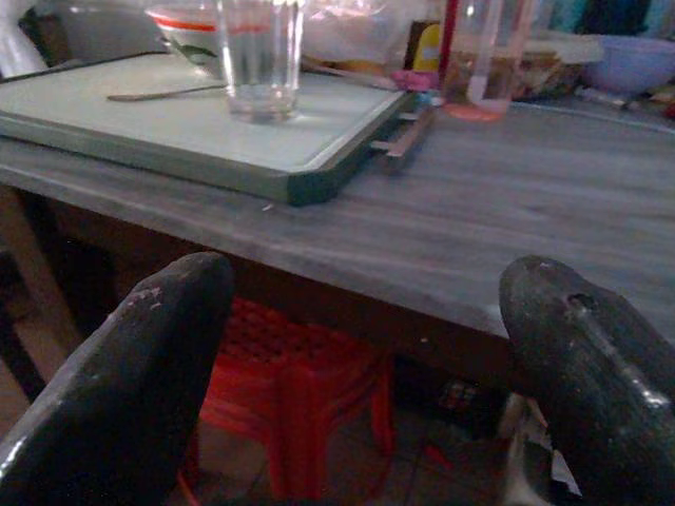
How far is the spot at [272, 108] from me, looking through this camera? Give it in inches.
About 13.7 inches.

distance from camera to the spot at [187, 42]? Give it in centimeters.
About 43.3 centimeters.

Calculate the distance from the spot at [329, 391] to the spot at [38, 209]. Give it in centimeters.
About 35.1 centimeters.

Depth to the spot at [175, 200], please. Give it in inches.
About 10.9 inches.

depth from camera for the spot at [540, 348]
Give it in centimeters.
About 8.1 centimeters.

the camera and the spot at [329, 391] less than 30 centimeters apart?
No.

